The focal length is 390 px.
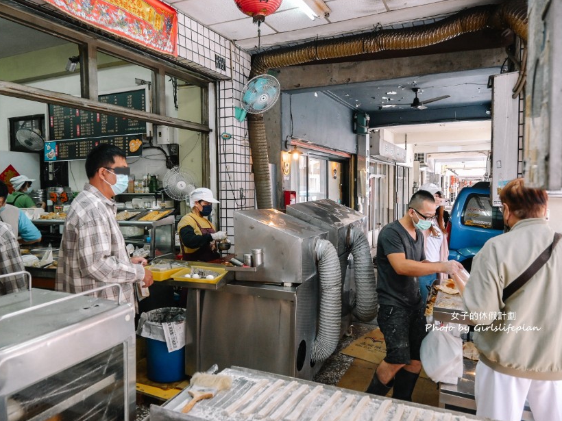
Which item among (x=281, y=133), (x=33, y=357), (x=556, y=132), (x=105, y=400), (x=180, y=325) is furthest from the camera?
(x=281, y=133)

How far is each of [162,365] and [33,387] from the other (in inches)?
110

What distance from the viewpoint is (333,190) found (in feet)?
33.1

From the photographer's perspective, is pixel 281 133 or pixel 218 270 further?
pixel 281 133

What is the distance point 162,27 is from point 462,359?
4.32 meters

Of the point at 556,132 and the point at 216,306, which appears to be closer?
the point at 556,132

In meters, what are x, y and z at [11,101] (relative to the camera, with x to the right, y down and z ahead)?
(-5.69, -2.30, 8.09)

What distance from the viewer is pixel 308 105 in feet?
24.9

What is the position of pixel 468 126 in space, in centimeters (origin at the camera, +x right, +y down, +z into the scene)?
(673, -301, 1432)

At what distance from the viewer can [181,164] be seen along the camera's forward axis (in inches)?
253

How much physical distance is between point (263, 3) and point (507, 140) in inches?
116

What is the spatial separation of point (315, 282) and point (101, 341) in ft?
9.48

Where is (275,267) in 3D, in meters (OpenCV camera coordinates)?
(-0.06, 0.53, 3.67)

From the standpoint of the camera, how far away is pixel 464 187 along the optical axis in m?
6.36

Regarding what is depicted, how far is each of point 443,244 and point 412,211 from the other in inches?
64.1

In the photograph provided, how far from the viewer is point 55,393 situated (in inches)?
48.9

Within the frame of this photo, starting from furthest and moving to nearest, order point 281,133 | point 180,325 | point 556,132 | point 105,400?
1. point 281,133
2. point 180,325
3. point 105,400
4. point 556,132

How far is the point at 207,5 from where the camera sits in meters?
4.43

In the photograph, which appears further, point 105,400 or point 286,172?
point 286,172

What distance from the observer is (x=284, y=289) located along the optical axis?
352 cm

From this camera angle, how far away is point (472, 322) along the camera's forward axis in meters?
2.35

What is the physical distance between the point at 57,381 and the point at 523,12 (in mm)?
4689

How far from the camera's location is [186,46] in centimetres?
473
